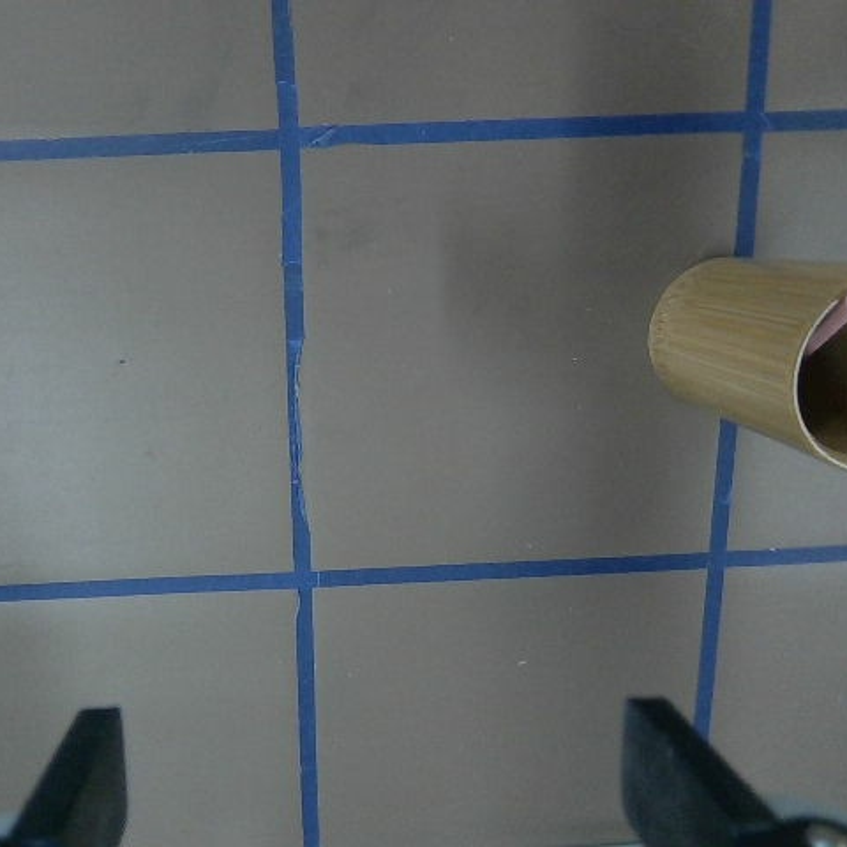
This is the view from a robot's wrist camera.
The gripper should point straight at the cylinder located at (733, 327). How far must it move in each in-plane direction? Give it in centimetres. Answer in JSON. Positive means right and down. -> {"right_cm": 17.6, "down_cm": -7.7}
How far must the end effector move forward until its tips are level with the cylinder located at (733, 327)? Give it in centimetres. Answer in JSON. -> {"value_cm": 21.4}
